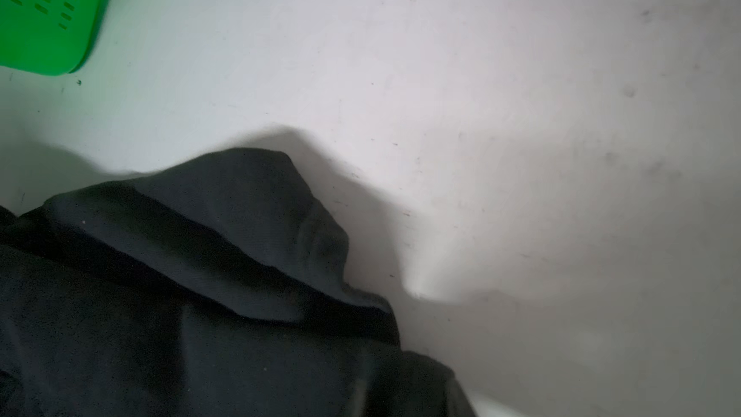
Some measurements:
the black cloth at column 219, row 289 lateral offset from the jaws: 82 mm to the left
fingertip advance needed to reach the black cloth at column 219, row 289: 43 mm
